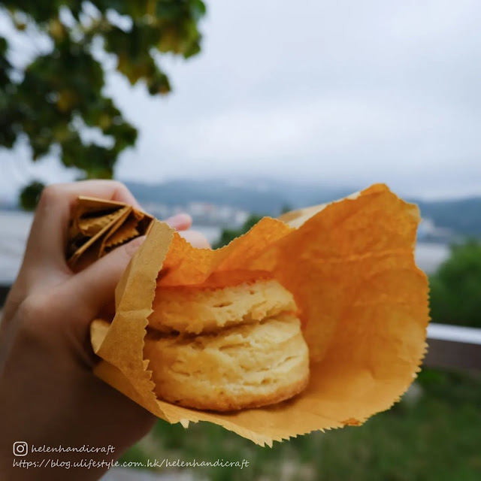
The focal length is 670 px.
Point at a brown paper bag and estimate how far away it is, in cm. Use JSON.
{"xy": [328, 295], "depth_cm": 28.4}
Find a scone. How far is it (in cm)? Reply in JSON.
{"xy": [226, 346], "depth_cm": 24.5}
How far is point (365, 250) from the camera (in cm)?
27.4
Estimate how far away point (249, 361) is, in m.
0.24
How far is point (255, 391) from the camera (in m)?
0.24
